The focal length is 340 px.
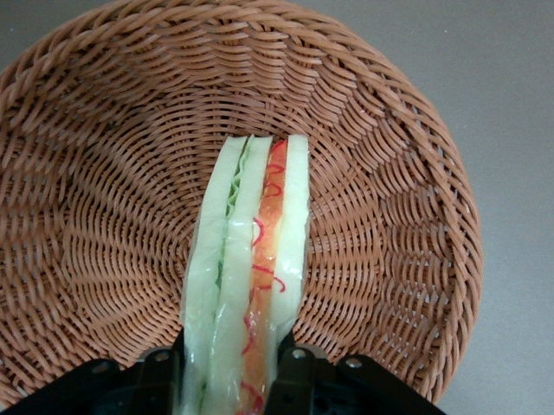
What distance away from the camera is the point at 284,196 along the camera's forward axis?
156mm

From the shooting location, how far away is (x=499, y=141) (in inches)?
8.55

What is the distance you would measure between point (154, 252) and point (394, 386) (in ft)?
0.55

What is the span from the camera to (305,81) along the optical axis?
182mm

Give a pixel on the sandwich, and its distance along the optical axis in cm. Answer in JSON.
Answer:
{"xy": [252, 260], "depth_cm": 13.6}

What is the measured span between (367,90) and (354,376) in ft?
0.42

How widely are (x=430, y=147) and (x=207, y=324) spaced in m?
0.13

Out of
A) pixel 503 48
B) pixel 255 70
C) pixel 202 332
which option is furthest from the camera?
pixel 503 48

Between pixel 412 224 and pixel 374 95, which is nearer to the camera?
pixel 374 95

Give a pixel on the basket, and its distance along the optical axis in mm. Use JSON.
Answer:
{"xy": [105, 173], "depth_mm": 211}

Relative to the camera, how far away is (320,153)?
0.21 metres

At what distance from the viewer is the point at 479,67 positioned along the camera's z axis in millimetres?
211

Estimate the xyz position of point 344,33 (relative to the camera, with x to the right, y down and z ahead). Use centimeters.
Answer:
(3.1, -8.4, 15.7)

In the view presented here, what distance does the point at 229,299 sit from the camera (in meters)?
0.13

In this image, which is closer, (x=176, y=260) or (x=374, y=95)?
(x=374, y=95)

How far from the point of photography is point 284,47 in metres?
0.17

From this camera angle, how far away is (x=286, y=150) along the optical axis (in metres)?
0.17

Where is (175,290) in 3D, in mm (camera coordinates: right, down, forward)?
(-69, 53, 223)

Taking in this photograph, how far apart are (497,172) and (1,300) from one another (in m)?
0.32
